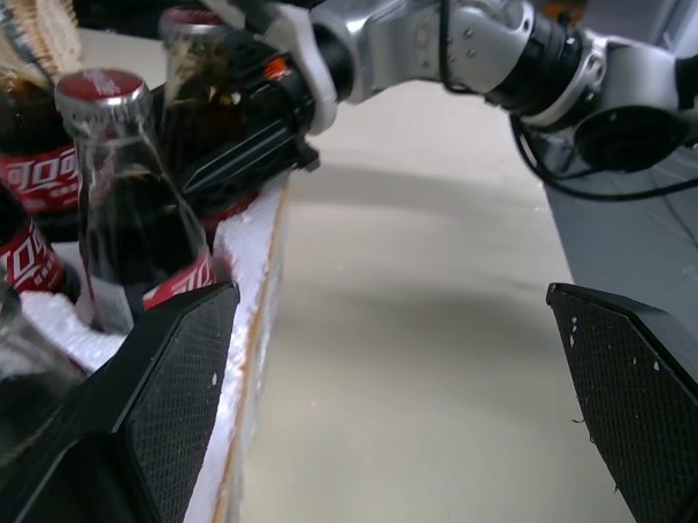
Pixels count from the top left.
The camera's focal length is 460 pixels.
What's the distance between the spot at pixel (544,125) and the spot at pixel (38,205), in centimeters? 30.9
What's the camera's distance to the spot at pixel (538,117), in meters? 0.298
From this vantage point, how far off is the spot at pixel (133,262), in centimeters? 17.1
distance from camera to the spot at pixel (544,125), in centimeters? 30.3
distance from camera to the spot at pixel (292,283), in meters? 0.334
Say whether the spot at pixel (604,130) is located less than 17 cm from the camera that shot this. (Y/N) N
